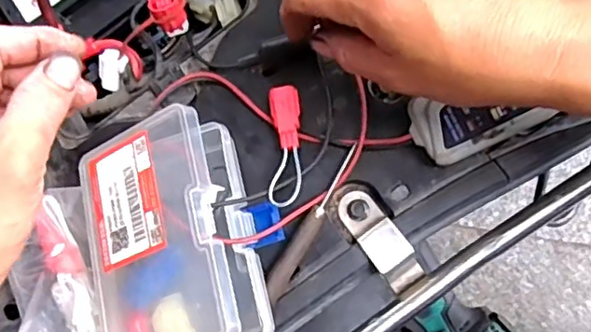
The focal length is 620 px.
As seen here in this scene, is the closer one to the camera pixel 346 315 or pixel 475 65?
pixel 475 65

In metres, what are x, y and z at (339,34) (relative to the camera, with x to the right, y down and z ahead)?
(0.023, -0.067, 0.316)

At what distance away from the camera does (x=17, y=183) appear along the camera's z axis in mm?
265

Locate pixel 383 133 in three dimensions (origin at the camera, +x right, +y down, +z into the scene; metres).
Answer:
(0.056, -0.021, 0.395)

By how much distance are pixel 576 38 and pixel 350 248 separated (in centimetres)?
17.7

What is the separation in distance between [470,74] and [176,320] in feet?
0.750

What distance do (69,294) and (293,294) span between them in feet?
0.430

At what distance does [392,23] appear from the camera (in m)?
0.271

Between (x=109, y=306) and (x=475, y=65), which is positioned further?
(x=109, y=306)

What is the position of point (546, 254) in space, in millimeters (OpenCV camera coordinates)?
(277, 97, 681)

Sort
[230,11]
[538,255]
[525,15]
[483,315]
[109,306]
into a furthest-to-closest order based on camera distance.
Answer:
[538,255] > [483,315] > [230,11] > [109,306] > [525,15]

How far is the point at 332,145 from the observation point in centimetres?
38.0

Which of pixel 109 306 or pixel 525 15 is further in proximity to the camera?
pixel 109 306

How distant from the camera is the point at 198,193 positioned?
329 mm

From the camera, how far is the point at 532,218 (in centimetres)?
37.5

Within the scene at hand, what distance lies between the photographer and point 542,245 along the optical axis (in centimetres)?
68.3

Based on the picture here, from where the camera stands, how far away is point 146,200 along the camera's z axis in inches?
13.63

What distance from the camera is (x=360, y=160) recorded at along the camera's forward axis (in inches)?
15.08

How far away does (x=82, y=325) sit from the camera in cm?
35.6

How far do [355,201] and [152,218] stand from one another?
0.125 meters

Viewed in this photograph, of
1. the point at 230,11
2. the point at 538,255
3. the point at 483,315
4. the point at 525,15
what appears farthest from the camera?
the point at 538,255

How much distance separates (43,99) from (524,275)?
1.828ft

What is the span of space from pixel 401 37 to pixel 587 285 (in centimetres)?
51.7
